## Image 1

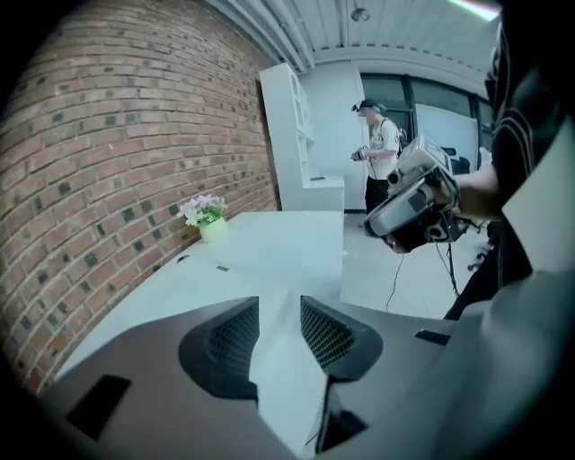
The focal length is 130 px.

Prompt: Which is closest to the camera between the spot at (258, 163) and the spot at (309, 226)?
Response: the spot at (309, 226)

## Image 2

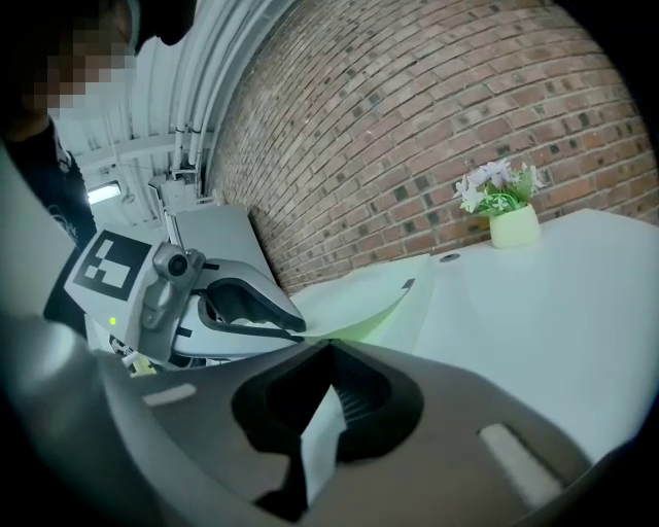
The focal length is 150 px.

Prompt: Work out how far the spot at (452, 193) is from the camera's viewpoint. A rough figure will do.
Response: approx. 15 inches

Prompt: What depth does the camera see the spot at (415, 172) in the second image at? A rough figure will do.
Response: approx. 16 inches

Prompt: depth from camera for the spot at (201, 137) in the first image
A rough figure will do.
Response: approx. 22 inches

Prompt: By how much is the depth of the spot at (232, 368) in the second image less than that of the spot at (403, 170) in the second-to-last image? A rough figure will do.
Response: 4 inches

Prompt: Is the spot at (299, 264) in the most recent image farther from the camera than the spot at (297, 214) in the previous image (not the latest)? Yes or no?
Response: yes

